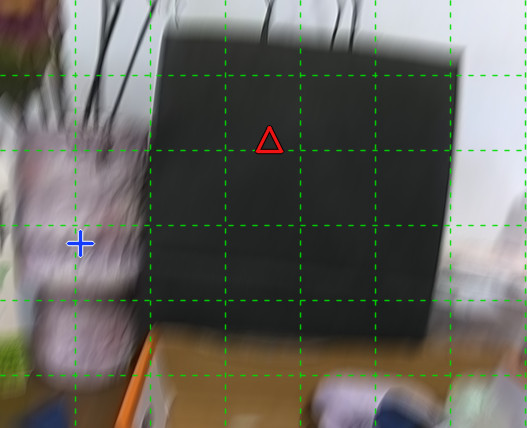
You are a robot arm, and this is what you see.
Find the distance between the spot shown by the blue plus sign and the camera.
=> The distance between the lens and the spot shown by the blue plus sign is 38.2 cm.
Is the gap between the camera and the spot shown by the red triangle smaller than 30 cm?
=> no
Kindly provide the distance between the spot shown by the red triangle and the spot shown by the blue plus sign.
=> From the spot shown by the red triangle to the spot shown by the blue plus sign it is 18.0 cm.
